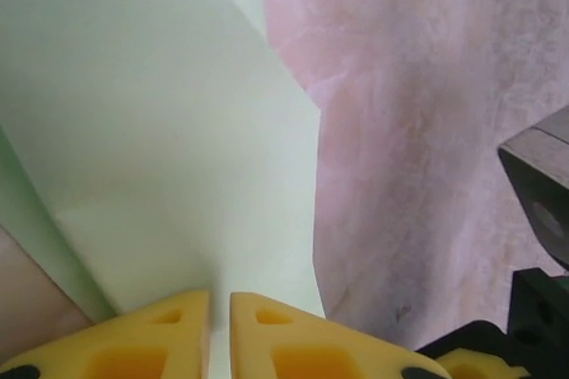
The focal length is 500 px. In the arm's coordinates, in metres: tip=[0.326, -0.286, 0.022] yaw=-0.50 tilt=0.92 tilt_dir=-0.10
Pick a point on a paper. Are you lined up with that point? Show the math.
Paper: pixel (161, 129)
Spot straight below the gripper: (187, 301)
Error right in the picture ≈ -0.010 m
Error up in the picture ≈ 0.035 m
Picture right, in the arm's axes = (cos(yaw), sin(yaw)) = (cos(-0.50), sin(-0.50)) = (0.878, -0.479)
Picture up, in the arm's axes = (-sin(yaw), cos(yaw)) = (0.479, 0.878)
Move = error right × picture right + error up × picture up = -0.010 × (0.878, -0.479) + 0.035 × (0.479, 0.878) = (0.008, 0.036) m
New position = tip + move = (0.326, -0.286) + (0.008, 0.036) = (0.334, -0.250) m
Distance to move = √(0.008² + 0.036²) = 0.037 m
Lined up (within 0.02 m)? 0.037 ≥ 0.02, so no
